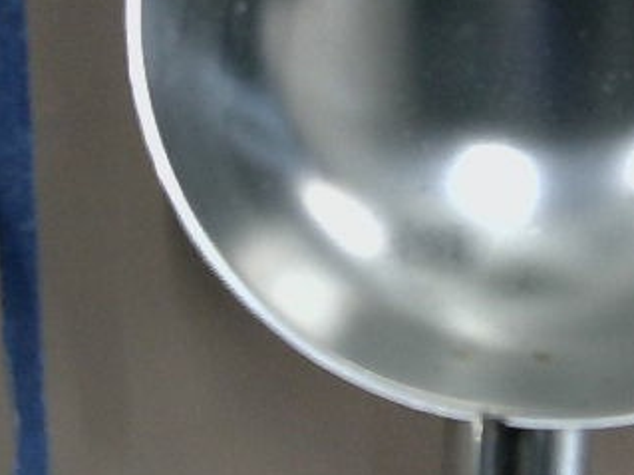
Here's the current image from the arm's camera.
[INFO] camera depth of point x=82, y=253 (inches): 6.5
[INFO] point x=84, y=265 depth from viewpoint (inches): 6.5
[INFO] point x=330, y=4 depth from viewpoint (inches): 5.2
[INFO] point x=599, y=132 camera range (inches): 5.4
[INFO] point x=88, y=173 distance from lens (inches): 6.3
